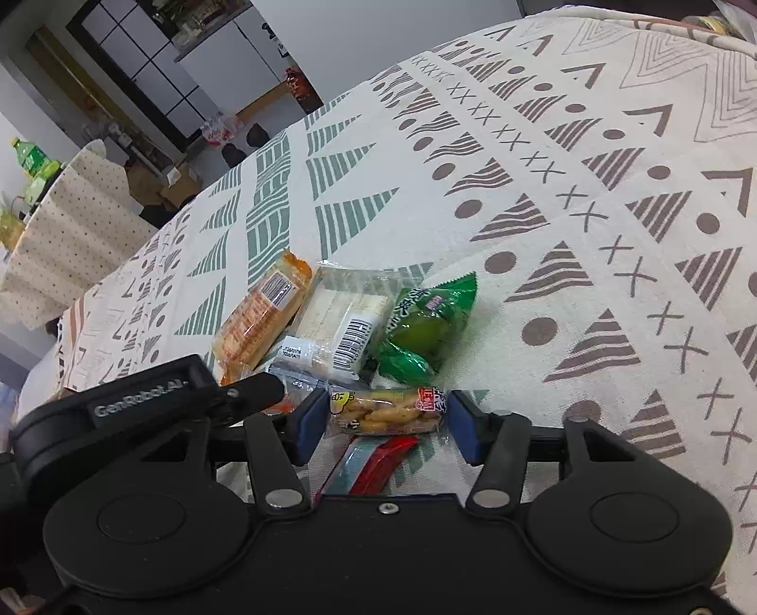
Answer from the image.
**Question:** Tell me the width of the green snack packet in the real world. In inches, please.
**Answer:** 1.2

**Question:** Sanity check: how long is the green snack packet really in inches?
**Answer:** 1.8

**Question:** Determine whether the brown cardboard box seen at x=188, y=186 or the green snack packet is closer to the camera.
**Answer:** green snack packet

